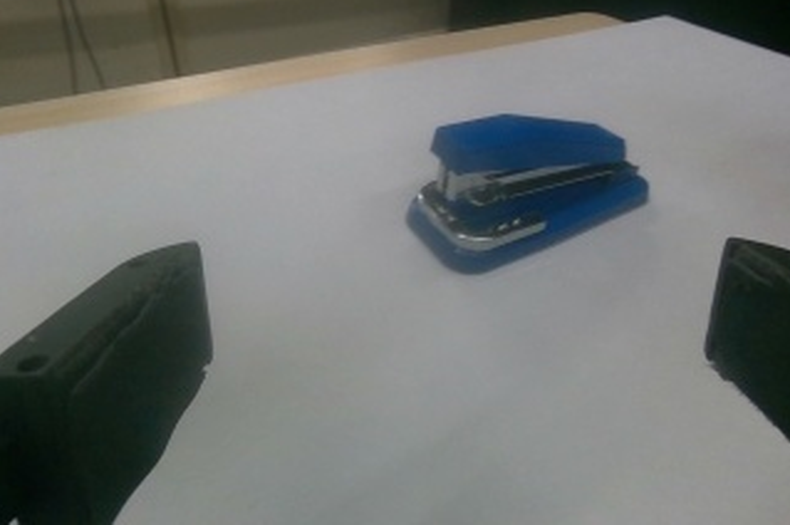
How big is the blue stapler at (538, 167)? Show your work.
Real size ≈ 12.0 cm
Edge pixels: (408, 221), (617, 136)
Size in the image = √((617 - 408)² + (221 - 136)²) = 226 px
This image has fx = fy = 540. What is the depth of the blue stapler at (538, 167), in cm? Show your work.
Depth = focal length × real size / size in the image = 540 × 12.0 / 226 = 28.7 cm
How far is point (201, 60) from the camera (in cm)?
144.0
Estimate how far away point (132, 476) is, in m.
0.069
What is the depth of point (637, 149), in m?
0.349
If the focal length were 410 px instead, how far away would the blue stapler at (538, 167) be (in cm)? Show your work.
Depth = focal length × real size / size in the image = 410 × 12.0 / 226 = 21.8 cm
